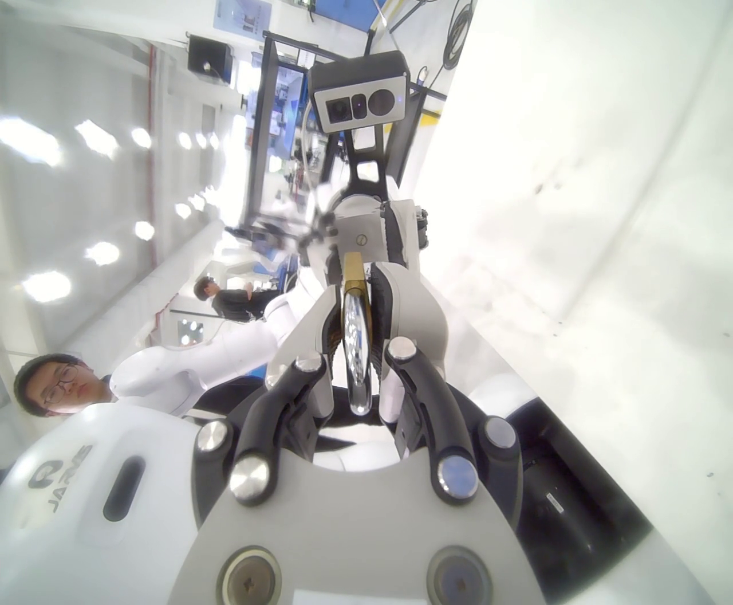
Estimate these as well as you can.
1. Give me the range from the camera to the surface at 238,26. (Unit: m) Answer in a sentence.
The surface at 238,26 is at a depth of 3.467 meters.
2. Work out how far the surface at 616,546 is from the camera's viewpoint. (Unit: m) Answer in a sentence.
In camera coordinates, the surface at 616,546 has a depth of 0.429 meters.
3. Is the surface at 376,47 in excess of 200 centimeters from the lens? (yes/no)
Yes
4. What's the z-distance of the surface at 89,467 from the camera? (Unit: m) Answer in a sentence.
In this image, the depth of the surface at 89,467 is roughly 0.264 meters.
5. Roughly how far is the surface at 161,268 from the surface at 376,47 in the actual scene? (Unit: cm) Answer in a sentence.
The distance from the surface at 161,268 to the surface at 376,47 is 495.5 centimeters.
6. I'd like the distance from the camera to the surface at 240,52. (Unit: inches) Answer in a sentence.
The surface at 240,52 appears at a camera distance of 150.1 inches.
